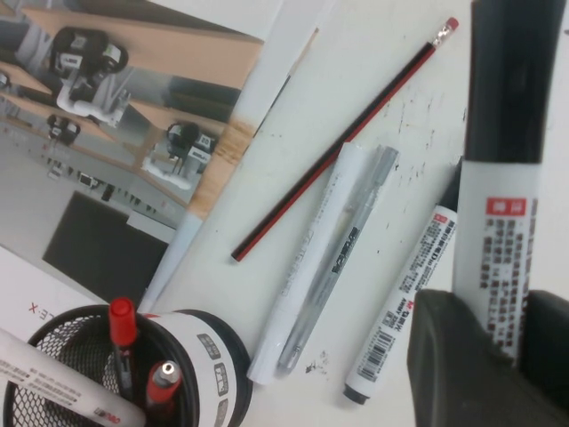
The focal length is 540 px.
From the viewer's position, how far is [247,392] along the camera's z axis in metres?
0.29

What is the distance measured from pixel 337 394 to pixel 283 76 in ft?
0.58

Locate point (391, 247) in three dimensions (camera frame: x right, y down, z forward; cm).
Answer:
(6.1, 1.4, 29.0)

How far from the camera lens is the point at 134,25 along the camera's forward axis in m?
0.32

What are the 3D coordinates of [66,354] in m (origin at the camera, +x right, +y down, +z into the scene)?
(-0.088, 0.055, 0.224)

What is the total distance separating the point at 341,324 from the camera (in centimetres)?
29.4

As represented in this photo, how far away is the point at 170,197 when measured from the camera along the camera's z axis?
30.9 centimetres

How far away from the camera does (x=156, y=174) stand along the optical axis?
12.24 inches

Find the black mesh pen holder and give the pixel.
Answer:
[200, 355]

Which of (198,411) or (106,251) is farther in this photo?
(106,251)

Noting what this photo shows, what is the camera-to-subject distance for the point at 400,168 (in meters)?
0.29

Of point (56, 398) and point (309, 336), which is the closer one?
point (56, 398)

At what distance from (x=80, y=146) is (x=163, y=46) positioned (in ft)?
0.25

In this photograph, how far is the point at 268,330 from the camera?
0.971ft

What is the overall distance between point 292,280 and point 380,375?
67 millimetres

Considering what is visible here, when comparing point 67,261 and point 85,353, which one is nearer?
point 85,353

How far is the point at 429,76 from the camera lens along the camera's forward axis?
11.35 inches

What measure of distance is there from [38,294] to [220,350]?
0.13 m
